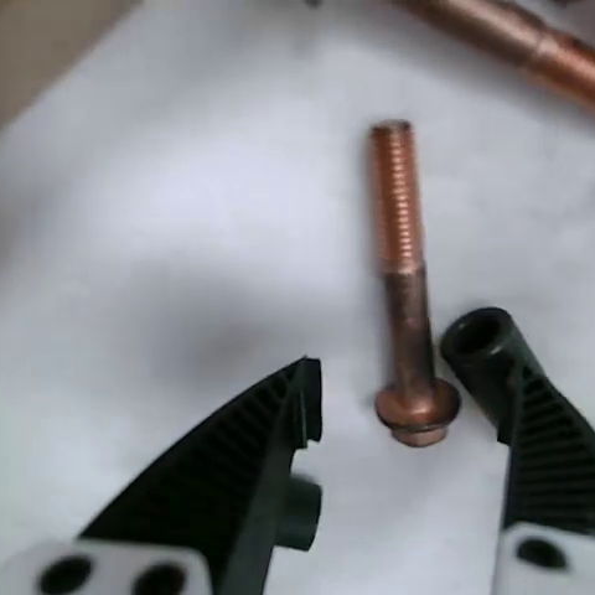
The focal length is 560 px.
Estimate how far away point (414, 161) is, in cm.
11.4
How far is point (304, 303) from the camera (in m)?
0.134
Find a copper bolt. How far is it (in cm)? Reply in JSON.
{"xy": [397, 248], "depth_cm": 12.0}
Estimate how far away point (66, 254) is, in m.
0.127
